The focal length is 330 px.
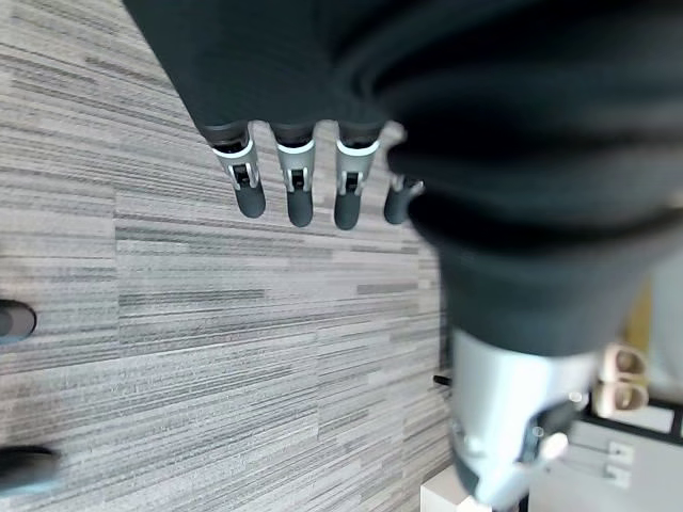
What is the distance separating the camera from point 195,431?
65.0 cm

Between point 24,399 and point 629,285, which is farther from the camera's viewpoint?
point 24,399

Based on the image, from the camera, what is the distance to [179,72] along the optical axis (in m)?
0.067

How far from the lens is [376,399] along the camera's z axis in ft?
3.317

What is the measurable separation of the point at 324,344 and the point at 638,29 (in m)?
0.868

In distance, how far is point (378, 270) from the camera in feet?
3.294

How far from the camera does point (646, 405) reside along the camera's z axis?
0.951 metres

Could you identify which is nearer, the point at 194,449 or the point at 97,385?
the point at 97,385

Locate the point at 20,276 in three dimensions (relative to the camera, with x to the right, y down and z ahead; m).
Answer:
(-0.469, 0.000, 0.471)

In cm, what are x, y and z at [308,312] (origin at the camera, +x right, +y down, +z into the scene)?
(-9.9, 8.9, 83.1)

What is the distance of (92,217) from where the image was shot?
1.727 ft

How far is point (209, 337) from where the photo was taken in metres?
0.662

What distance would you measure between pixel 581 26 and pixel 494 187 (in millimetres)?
26

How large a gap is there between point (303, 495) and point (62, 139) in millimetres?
890

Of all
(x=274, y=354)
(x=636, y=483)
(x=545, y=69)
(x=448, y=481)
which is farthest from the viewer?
(x=636, y=483)

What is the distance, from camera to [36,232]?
0.482 m

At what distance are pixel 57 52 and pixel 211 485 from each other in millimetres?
803

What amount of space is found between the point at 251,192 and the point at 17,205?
53.1 centimetres

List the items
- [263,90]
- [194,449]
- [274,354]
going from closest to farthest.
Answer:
1. [263,90]
2. [194,449]
3. [274,354]

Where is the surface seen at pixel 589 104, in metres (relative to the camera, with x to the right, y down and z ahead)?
(0.029, -0.021, 0.040)

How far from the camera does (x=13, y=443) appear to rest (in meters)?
0.467

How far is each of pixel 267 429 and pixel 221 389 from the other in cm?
15.9

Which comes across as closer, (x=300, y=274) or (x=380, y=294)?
(x=300, y=274)
